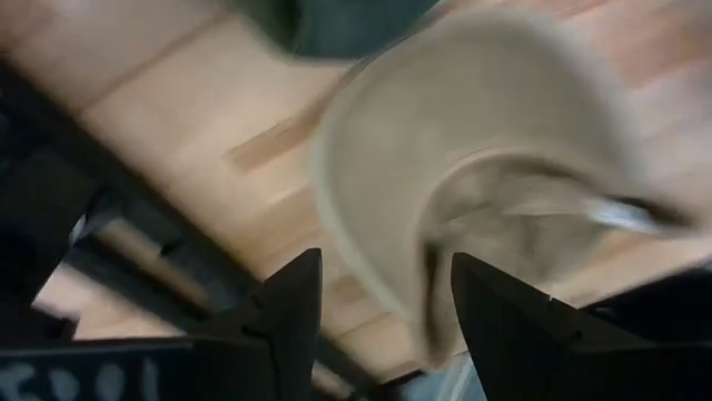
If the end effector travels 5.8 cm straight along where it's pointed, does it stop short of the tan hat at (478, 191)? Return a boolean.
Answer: True
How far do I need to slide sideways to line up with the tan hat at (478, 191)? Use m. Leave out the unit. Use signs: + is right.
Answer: 0.066
